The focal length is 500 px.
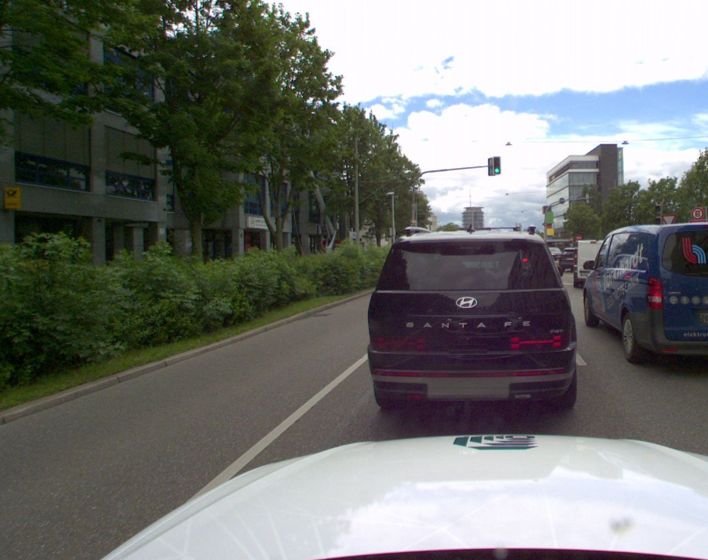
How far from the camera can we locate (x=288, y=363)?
7.66 meters

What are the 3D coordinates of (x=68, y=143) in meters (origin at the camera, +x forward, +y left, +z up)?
(21.56, 9.97, 5.06)

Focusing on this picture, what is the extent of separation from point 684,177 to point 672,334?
59827 mm

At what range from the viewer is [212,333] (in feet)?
35.7

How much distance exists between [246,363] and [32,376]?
2390 millimetres

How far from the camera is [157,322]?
9.63 meters

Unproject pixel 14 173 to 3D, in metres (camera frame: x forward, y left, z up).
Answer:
(19.56, 10.49, 3.53)

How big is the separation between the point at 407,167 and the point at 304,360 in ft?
165

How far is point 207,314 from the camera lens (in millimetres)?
10733

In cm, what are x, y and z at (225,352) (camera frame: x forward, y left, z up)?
(927, 195, -116)

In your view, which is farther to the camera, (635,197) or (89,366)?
(635,197)

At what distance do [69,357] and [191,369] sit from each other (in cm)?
141

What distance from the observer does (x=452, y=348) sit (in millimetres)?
3890

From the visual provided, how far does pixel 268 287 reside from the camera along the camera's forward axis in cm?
1294

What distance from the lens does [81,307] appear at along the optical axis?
7.86 m

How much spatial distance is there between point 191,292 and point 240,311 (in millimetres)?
1939

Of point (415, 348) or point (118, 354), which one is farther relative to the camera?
point (118, 354)

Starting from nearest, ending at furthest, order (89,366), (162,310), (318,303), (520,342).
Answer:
1. (520,342)
2. (89,366)
3. (162,310)
4. (318,303)

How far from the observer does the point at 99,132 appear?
22938 millimetres

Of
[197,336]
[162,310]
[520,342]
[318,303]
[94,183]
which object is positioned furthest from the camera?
[94,183]

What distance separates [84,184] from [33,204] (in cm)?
251

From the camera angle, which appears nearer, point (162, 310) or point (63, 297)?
point (63, 297)

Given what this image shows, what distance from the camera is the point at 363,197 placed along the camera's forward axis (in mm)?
42550
